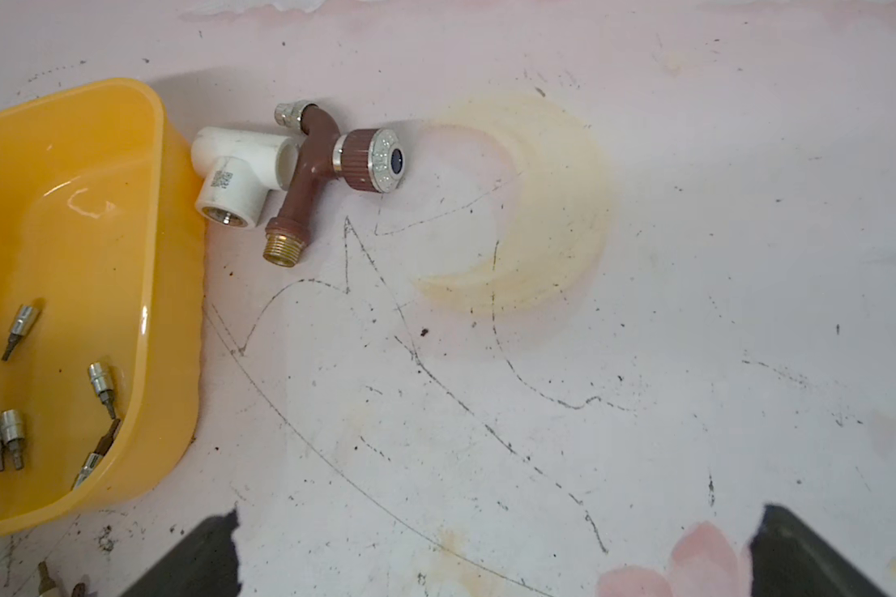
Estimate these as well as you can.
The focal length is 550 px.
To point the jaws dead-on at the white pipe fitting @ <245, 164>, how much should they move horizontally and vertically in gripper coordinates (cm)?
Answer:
15.8 centimetres left and 3.3 centimetres down.
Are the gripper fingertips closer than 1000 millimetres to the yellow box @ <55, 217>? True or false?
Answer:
True.
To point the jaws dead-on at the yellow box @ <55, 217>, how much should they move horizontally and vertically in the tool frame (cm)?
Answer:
31.5 centimetres left and 8.1 centimetres down.
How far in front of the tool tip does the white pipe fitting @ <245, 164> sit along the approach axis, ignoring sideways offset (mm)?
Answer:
264 millimetres.
